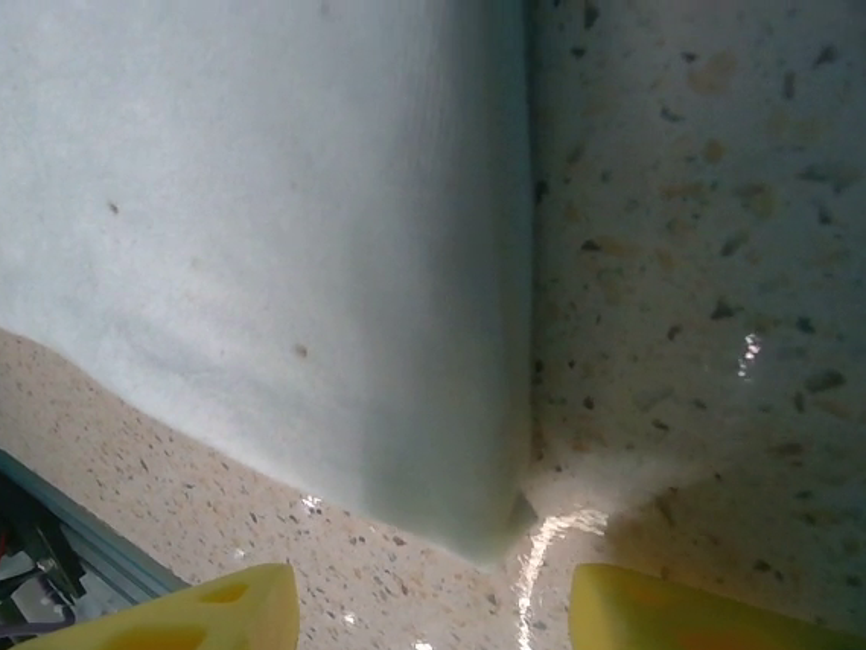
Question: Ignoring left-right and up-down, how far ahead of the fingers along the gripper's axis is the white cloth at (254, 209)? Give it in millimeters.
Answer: 21mm.

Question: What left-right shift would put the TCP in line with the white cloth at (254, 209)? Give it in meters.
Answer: It comes to 0.027m to the left.

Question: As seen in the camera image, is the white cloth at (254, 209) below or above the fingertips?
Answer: In the camera image, the white cloth at (254, 209) is above the fingertips.

